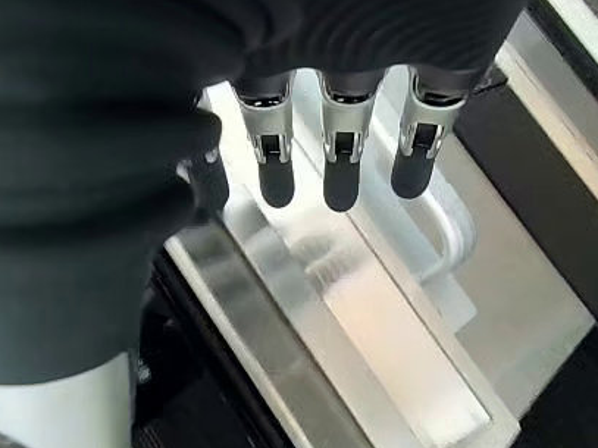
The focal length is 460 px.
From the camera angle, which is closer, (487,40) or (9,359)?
(9,359)

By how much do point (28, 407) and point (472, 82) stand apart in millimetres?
104

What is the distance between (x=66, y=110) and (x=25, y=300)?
0.023 metres

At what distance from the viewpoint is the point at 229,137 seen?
18.0cm

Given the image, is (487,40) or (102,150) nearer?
(102,150)

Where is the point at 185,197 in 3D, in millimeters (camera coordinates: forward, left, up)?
(63, 15, 3)

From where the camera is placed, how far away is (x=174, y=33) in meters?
0.051

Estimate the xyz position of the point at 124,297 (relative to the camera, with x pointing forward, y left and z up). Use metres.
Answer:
(0.062, 0.024, -0.010)

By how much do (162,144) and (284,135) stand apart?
3.25 inches

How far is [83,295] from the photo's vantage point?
0.187 ft

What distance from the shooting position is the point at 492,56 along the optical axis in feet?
0.302

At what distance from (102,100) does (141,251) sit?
0.063 feet

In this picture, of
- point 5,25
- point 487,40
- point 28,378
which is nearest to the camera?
point 5,25

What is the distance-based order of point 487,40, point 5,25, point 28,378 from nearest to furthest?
1. point 5,25
2. point 28,378
3. point 487,40

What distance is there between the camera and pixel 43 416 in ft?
0.213

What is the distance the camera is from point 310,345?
0.415 ft

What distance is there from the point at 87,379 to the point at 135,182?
0.031m

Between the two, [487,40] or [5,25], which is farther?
[487,40]

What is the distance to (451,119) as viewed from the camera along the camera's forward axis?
12.6cm

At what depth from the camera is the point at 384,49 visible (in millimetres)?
79

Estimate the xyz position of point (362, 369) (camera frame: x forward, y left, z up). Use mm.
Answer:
(129, -19, -43)

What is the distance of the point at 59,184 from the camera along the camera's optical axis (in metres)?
0.048
